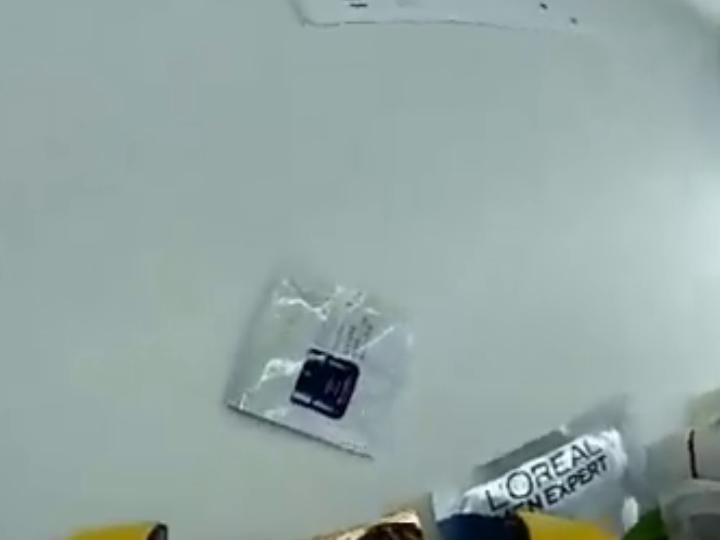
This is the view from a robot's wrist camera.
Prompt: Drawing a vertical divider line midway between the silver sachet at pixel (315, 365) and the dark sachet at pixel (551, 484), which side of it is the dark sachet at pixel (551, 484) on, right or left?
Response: right

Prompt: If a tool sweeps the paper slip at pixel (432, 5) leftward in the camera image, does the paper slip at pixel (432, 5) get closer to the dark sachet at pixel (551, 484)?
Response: no

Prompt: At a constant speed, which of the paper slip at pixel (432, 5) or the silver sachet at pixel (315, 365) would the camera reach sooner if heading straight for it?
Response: the silver sachet

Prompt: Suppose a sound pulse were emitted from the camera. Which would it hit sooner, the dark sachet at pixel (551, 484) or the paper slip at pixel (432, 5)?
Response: the dark sachet

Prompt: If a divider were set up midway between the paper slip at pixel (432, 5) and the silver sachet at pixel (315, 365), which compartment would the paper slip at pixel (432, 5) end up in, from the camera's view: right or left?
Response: right

